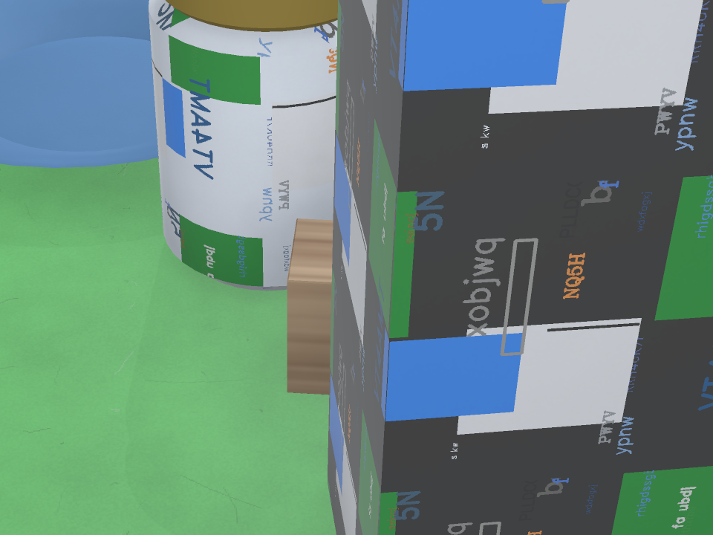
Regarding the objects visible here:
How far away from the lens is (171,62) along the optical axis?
369mm

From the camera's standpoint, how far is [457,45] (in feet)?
0.64

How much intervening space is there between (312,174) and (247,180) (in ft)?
0.06

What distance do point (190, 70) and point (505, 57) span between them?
7.20 inches

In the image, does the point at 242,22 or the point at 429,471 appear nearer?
the point at 429,471

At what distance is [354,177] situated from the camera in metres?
0.26

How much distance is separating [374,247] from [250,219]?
0.509ft

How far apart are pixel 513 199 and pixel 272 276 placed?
0.634ft

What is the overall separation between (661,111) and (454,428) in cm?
6.8

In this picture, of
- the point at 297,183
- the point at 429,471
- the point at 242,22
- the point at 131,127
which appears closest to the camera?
the point at 429,471

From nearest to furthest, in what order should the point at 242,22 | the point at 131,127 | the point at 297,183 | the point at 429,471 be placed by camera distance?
the point at 429,471
the point at 242,22
the point at 297,183
the point at 131,127

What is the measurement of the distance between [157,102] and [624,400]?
0.19m

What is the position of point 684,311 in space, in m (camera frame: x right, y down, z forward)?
(0.056, 0.008, 0.230)

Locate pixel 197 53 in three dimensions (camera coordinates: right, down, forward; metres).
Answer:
(-0.042, -0.057, 0.360)

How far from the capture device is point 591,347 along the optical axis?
0.761ft

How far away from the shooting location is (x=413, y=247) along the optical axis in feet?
0.70

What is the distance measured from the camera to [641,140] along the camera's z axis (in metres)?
0.21

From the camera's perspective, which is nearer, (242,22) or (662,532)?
(662,532)

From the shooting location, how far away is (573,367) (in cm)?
23.4

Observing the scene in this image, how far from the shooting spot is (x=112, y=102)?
0.49 metres

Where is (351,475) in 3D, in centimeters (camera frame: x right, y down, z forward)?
(-0.1, 4.5, 28.9)

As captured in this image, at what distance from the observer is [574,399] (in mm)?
239
